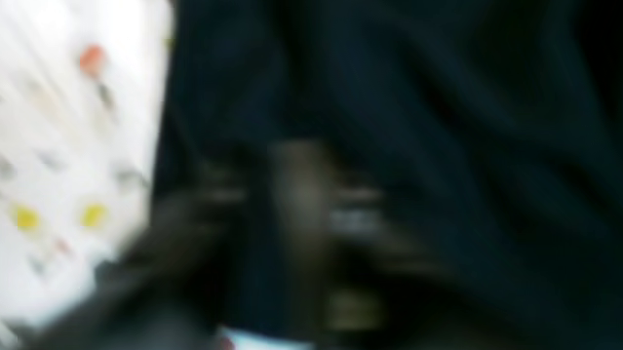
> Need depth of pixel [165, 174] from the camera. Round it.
About 0.19 metres.
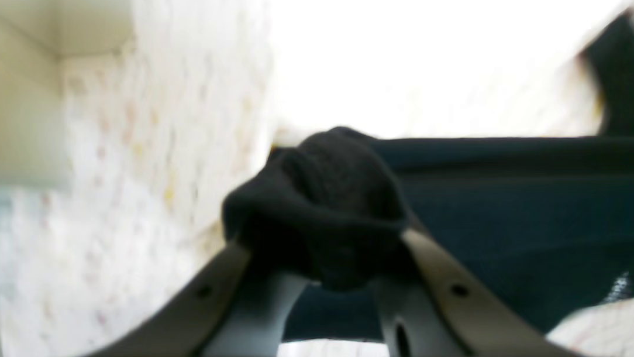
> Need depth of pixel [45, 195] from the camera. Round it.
About 0.29 metres.
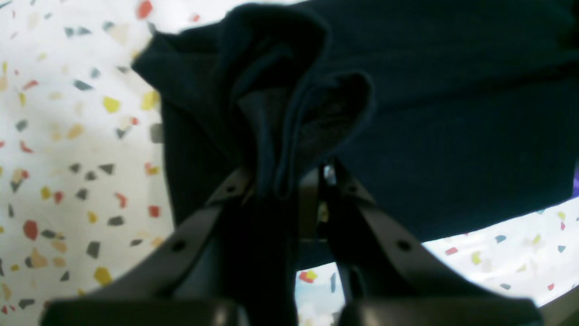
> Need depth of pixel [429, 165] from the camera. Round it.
About 0.18 metres.
